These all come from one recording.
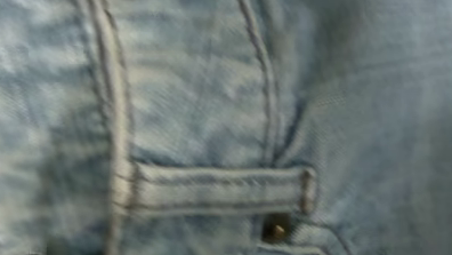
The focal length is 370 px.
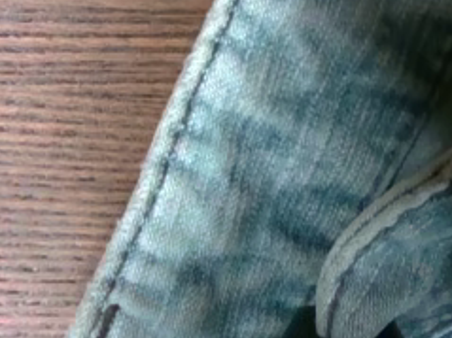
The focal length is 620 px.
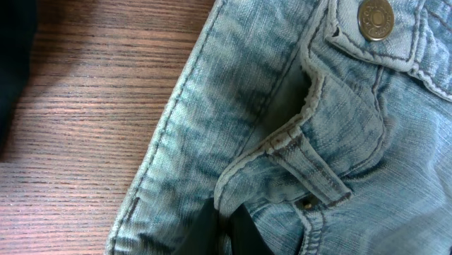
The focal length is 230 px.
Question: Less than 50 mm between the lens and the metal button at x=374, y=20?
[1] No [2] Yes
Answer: 1

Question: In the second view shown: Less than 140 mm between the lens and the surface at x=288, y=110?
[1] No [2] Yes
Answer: 2

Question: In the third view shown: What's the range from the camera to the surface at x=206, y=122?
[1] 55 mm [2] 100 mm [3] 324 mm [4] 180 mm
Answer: 2

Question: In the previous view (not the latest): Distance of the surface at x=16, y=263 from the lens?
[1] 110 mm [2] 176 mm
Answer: 1

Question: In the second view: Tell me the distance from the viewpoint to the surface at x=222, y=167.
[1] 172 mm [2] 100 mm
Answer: 2

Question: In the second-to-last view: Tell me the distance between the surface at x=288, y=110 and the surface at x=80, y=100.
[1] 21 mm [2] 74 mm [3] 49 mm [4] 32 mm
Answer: 4

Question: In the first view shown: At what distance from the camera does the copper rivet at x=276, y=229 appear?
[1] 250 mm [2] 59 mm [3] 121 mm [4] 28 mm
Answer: 3

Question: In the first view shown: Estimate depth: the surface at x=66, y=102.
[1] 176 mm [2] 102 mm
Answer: 2

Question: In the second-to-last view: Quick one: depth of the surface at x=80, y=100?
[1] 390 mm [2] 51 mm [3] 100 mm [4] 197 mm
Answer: 3

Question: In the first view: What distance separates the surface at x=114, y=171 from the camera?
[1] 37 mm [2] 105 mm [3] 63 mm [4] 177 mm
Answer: 2

